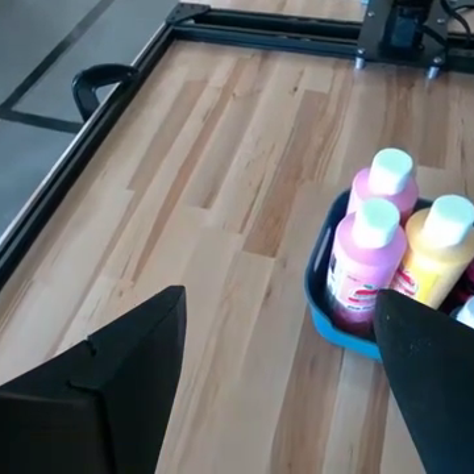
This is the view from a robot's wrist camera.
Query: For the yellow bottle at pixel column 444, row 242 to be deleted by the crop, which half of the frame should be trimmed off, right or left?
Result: right
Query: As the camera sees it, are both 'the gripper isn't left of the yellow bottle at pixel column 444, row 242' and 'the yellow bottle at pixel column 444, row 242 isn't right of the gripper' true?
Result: no
